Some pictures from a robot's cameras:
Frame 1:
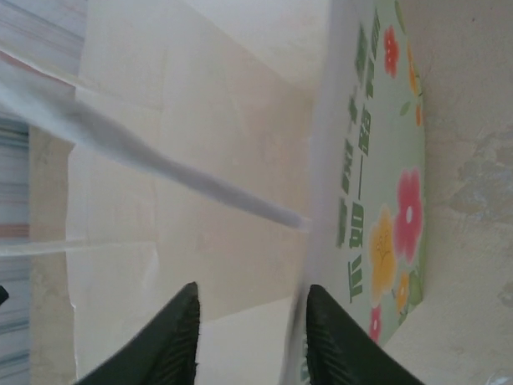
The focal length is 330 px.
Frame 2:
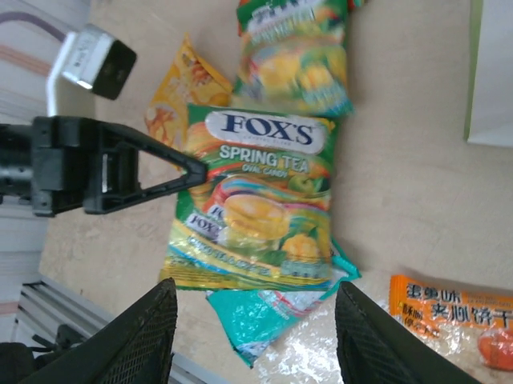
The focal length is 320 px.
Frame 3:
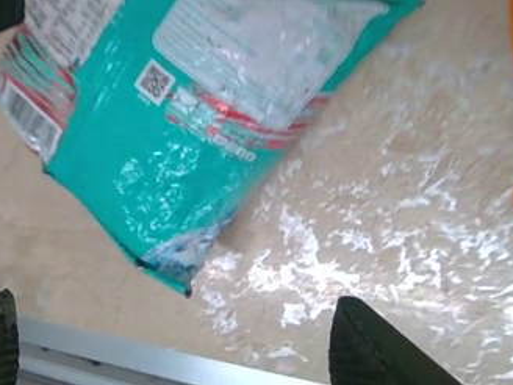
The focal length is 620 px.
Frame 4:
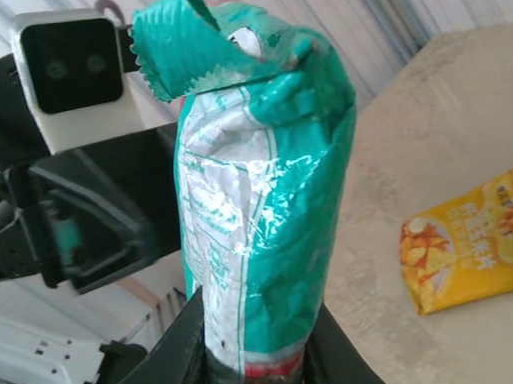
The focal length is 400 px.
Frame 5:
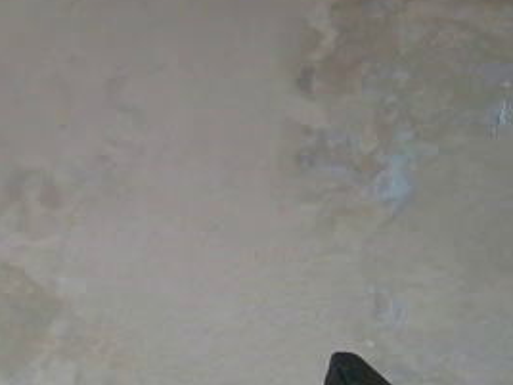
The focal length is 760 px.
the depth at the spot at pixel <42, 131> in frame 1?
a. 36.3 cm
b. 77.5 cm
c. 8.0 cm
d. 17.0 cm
b. 77.5 cm
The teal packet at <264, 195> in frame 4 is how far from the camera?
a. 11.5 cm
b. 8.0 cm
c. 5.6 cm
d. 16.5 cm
c. 5.6 cm
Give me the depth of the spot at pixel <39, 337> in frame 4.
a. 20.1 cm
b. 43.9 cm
b. 43.9 cm
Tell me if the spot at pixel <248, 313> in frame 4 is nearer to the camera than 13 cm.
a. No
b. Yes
b. Yes
